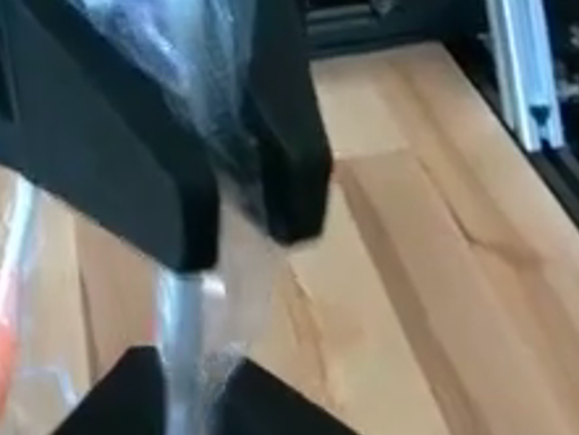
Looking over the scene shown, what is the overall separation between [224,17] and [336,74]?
422 mm

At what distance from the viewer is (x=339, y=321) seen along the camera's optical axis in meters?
0.374

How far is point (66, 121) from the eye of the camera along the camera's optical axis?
9.1 centimetres

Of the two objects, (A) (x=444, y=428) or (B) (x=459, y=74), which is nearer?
(A) (x=444, y=428)

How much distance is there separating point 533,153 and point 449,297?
0.361ft

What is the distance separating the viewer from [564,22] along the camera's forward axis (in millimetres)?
544

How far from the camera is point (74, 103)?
0.089m

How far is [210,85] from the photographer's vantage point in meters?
0.089

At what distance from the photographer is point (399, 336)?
36.9 centimetres

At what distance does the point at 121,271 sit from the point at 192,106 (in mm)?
313

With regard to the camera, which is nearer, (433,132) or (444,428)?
(444,428)

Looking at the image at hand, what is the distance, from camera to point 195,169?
0.263 ft

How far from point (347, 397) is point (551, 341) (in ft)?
0.287

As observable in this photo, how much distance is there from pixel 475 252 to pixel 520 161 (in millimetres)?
72

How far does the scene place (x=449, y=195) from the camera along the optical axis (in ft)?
1.426

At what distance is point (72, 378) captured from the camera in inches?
13.53

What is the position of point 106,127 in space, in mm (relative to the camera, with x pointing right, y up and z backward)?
(-19, 9, -85)

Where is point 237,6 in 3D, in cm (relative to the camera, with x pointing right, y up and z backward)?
(-0.6, 2.3, -9.4)

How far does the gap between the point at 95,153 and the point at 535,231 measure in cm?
35.3

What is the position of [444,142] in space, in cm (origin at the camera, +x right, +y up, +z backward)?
(7.6, 3.8, -46.6)
